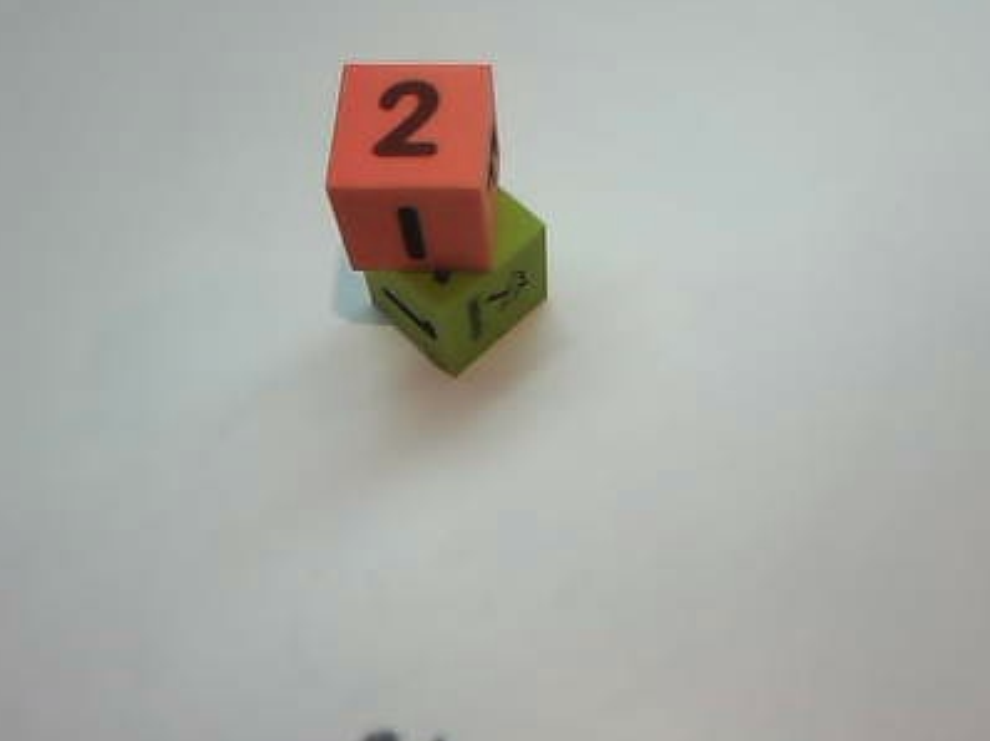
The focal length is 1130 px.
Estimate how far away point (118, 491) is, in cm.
42.1
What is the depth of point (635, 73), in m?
0.51
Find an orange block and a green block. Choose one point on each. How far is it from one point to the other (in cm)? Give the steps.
Orange block: pixel (411, 175), depth: about 36.0 cm
Green block: pixel (451, 317), depth: about 40.2 cm
Difference in the image plane: about 4.6 cm
Depth difference = 40.2 - 36.0 = 4.2 cm
Straight-line distance = sqrt(difference in the image plane^2 + depth difference^2) = sqrt(4.6^2 + 4.2^2) = 6.2 cm
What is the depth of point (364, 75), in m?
0.38
